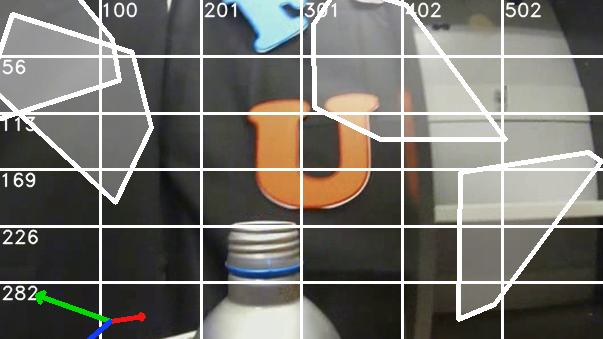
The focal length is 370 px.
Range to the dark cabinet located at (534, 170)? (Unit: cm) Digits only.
52.8
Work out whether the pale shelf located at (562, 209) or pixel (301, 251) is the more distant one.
pixel (301, 251)
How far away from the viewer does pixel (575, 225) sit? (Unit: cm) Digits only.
48.8
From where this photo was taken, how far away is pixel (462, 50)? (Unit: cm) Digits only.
59.3
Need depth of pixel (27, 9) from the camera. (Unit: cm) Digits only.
60.2
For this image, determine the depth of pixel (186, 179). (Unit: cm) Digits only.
87.2
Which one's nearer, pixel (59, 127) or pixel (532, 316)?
pixel (532, 316)
